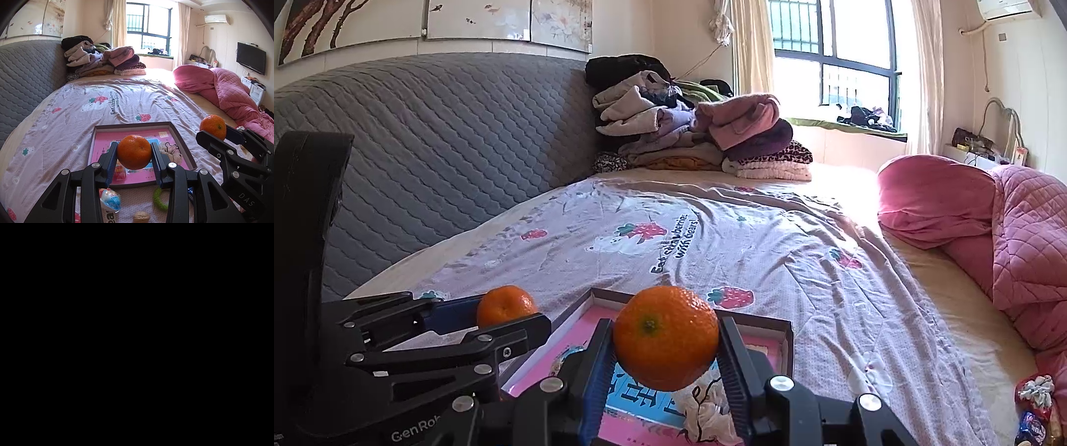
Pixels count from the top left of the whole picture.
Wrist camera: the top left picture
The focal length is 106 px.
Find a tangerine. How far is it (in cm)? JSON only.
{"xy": [134, 152], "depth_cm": 9.7}
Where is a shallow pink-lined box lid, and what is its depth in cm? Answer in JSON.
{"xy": [181, 142], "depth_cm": 33.1}
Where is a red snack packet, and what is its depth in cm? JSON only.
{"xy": [119, 173], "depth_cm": 22.7}
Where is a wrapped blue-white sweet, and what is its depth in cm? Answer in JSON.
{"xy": [110, 200], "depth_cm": 15.7}
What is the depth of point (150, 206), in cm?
17.9
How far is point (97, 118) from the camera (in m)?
0.450
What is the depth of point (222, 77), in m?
0.623
